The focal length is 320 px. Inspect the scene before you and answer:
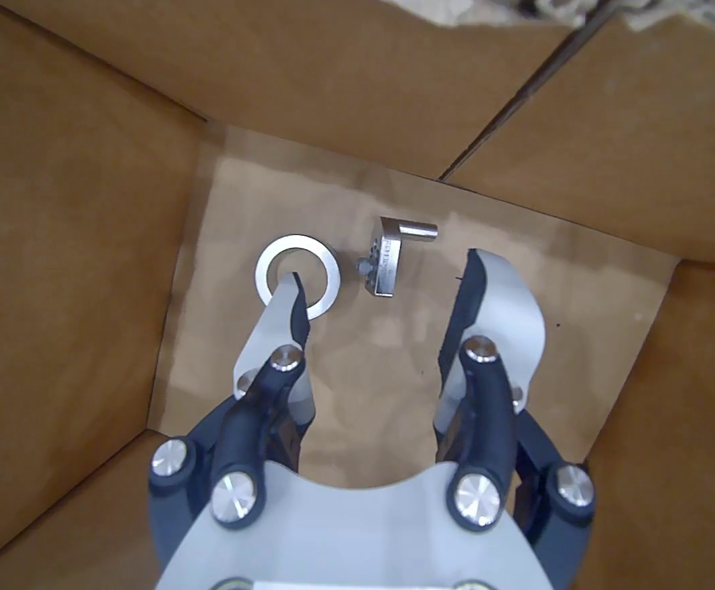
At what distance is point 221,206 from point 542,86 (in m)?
0.183

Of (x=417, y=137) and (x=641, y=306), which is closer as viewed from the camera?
(x=417, y=137)

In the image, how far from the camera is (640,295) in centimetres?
18.0

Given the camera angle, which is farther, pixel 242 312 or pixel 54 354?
pixel 242 312

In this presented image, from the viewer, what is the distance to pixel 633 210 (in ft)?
0.374

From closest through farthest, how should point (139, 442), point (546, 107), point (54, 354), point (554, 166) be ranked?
1. point (546, 107)
2. point (554, 166)
3. point (54, 354)
4. point (139, 442)

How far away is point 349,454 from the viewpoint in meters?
0.215

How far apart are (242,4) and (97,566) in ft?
0.752

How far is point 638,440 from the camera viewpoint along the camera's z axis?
0.549 feet

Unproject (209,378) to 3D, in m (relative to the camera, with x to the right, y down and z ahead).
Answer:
(-0.099, 0.055, 0.217)

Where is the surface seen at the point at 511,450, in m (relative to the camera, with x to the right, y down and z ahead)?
(0.032, 0.033, 0.067)

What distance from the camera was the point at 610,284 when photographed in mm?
181

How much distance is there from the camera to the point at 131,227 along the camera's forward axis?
0.164 m

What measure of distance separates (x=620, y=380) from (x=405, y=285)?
0.488 ft

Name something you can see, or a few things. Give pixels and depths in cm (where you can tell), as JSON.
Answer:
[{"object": "flat metal ring", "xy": [297, 268]}, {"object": "pin", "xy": [389, 249], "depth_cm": 16.7}]

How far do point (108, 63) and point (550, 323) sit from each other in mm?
252

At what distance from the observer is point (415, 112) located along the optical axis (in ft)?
0.292

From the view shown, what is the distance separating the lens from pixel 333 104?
102 millimetres
